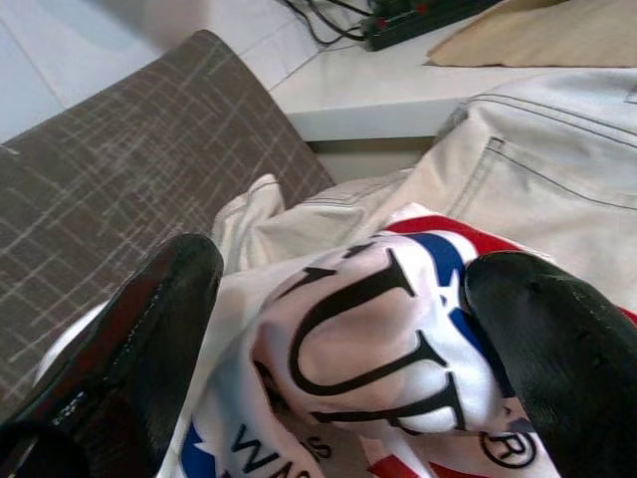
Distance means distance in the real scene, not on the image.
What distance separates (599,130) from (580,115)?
0.72 inches

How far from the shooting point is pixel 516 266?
0.08 meters

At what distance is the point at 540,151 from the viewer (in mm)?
267

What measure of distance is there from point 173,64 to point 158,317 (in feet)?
1.20

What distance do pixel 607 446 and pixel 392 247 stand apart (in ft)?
0.17

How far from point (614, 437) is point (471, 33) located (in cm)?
52.5

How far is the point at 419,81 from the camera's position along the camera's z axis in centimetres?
44.8

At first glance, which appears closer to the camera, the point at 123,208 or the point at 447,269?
the point at 447,269

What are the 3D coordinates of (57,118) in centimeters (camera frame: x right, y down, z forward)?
(-19.7, -8.8, 30.4)

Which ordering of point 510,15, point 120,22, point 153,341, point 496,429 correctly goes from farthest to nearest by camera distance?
1. point 510,15
2. point 120,22
3. point 496,429
4. point 153,341

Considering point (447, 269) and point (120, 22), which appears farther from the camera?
point (120, 22)

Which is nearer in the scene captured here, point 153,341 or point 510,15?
point 153,341

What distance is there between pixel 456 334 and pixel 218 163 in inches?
12.01

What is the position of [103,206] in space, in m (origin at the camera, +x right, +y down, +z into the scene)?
(-0.156, -0.020, 0.293)

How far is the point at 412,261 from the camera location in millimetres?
92

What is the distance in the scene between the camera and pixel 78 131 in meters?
0.30

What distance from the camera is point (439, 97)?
40.2 cm

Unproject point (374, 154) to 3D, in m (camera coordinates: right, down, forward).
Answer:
(0.057, -0.080, 0.407)

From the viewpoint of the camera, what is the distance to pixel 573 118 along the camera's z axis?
0.27 m

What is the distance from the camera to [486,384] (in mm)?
86

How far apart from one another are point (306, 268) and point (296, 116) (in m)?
0.40

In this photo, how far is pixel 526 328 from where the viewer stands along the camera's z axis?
3.11 inches

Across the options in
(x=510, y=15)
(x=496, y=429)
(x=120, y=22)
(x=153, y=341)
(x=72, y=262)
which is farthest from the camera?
(x=510, y=15)
